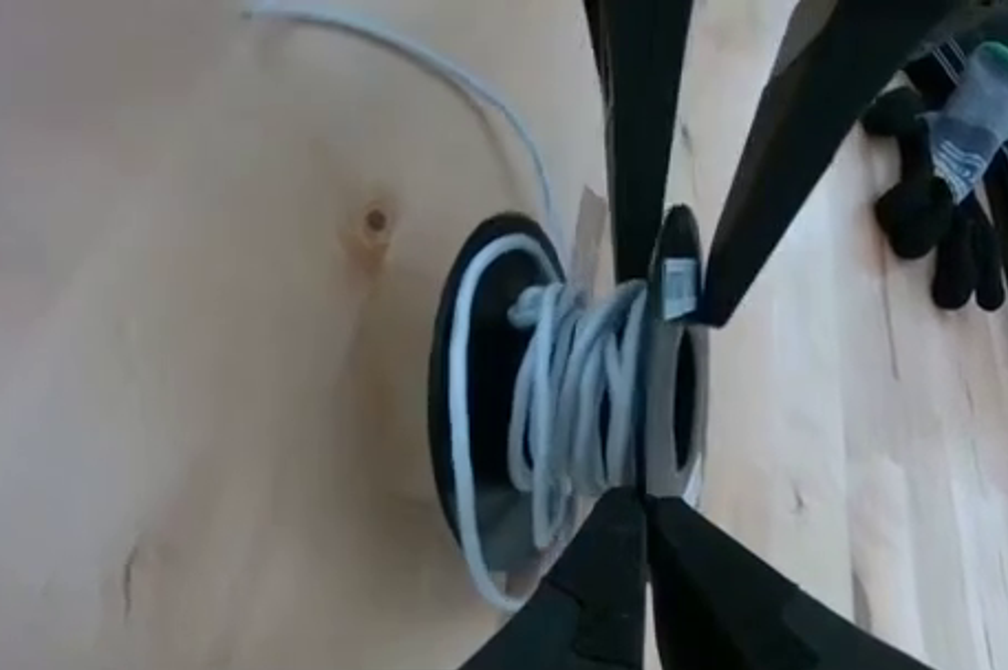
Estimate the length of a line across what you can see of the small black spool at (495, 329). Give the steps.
Real size ~ 5.4 cm
Edge pixels: (477, 525), (506, 213)
Size in pixels = sqrt((506 - 477)**2 + (525 - 213)**2) = 313 px
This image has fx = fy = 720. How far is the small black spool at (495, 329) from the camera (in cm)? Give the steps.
Distance = focal length * real size / size in pixels = 720 * 5.4 / 313 = 12.4 cm
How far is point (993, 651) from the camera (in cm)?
28.4
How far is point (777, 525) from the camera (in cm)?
21.3
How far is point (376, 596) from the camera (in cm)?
12.5
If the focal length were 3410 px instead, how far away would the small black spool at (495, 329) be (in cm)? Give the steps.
Distance = focal length * real size / size in pixels = 3410 * 5.4 / 313 = 58.8 cm
